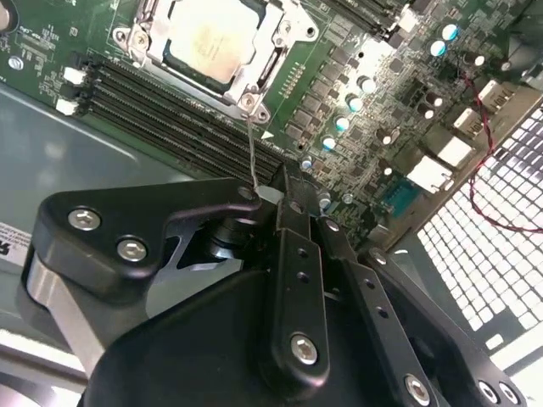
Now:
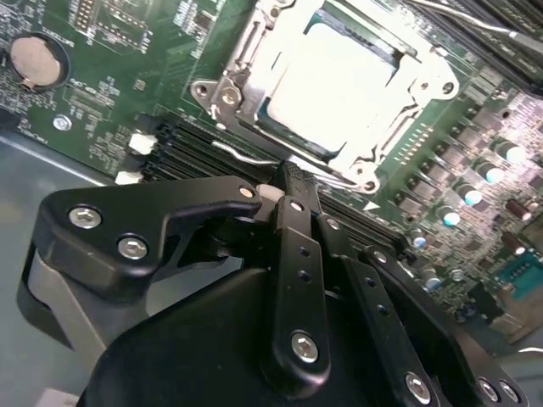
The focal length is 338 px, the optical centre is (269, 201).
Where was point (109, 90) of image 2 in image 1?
[50, 36]
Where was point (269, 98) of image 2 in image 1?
[170, 40]
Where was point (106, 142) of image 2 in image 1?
[52, 80]
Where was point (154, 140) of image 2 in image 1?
[84, 73]
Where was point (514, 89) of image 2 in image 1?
[362, 33]
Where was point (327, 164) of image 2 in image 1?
[222, 95]
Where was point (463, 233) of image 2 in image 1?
[346, 160]
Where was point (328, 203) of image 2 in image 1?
[233, 132]
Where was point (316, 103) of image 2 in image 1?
[206, 43]
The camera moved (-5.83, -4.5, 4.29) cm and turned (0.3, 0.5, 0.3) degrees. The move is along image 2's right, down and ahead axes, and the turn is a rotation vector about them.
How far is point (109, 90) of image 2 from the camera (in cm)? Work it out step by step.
Same point in image 1: (50, 36)
Lens distortion: small
Corrected for the turn = (50, 36) rotated by (-0.3, -0.5, -0.3) degrees = (45, 38)
Disparity in x = 45 - 109 = -64 px
Pixels from centre = 45 - 269 = -224 px
Depth = (focal length · move right - pixels from centre · move ahead) / disparity = (338 · (-5.83) - (-224) · 4.29) / (-64) = (-1970.54 - (-960.96)) / (-64) = -1009.58 / (-64) = 15.8 cm
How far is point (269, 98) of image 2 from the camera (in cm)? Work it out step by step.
Same point in image 1: (170, 40)
Lens distortion: small
Corrected for the turn = (170, 40) rotated by (-0.3, -0.5, -0.3) degrees = (166, 42)
Disparity in x = 166 - 269 = -103 px
Pixels from centre = 166 - 269 = -103 px
Depth = (focal length · move right - pixels from centre · move ahead) / disparity = (338 · (-5.83) - (-103) · 4.29) / (-103) = (-1970.54 - (-441.87)) / (-103) = -1528.67 / (-103) = 14.8 cm
